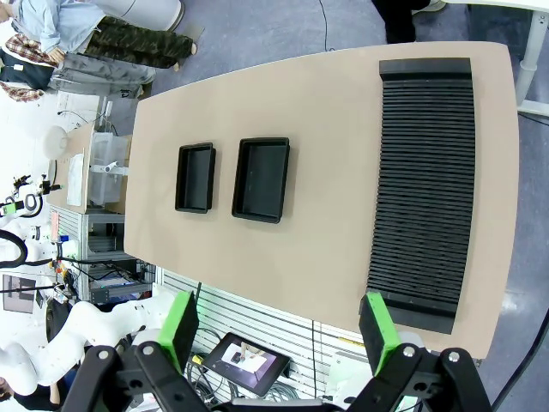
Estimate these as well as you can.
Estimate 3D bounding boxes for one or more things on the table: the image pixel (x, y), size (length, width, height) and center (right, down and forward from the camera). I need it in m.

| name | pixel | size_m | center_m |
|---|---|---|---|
| black ribbed panel | [419, 255] | [0.474, 0.176, 0.048] | [0.265, -0.031, 0.495] |

